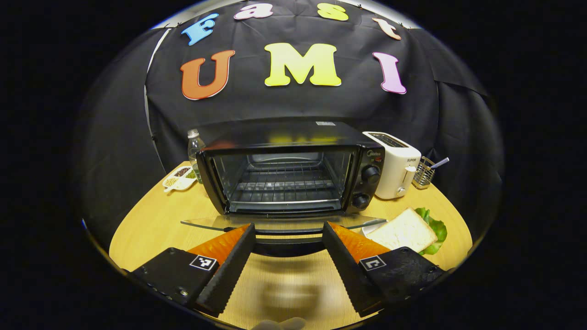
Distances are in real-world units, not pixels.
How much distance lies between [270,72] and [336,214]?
67.7cm

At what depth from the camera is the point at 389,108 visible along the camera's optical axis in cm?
57.3

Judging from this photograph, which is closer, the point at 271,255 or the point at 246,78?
the point at 271,255

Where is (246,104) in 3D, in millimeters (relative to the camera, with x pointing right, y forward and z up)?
(-205, 578, 328)

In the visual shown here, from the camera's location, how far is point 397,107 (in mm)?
563

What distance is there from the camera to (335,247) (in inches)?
4.07

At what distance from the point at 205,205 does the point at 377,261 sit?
16.32 inches

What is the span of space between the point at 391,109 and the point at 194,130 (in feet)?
2.806

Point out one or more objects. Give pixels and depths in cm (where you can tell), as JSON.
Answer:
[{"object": "sandwich", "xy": [406, 233]}, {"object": "oven", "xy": [284, 172], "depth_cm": 42.0}, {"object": "worktop", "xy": [151, 229]}]

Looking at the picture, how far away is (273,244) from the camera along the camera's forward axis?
0.438ft

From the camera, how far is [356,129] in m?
0.633

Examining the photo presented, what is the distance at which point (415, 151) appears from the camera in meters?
0.271

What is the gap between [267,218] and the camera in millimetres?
290

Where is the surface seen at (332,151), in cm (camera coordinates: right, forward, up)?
(6.3, 21.7, 2.9)

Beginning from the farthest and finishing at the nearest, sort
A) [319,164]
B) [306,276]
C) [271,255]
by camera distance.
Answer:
[319,164], [306,276], [271,255]

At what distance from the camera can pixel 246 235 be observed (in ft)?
0.389

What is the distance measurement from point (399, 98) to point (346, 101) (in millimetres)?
331

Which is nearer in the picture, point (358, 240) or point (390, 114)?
point (358, 240)
